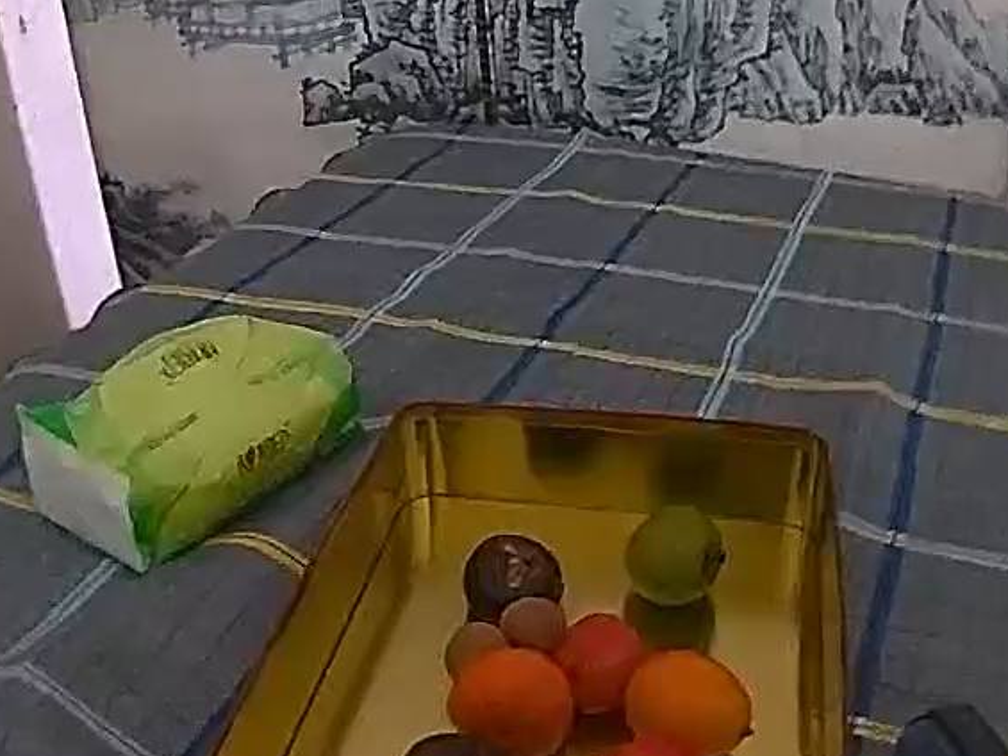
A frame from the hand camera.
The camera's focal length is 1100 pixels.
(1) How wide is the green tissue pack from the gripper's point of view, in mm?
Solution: About 84 millimetres
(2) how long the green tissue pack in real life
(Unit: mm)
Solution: About 154 millimetres
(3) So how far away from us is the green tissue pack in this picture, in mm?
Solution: About 467 millimetres
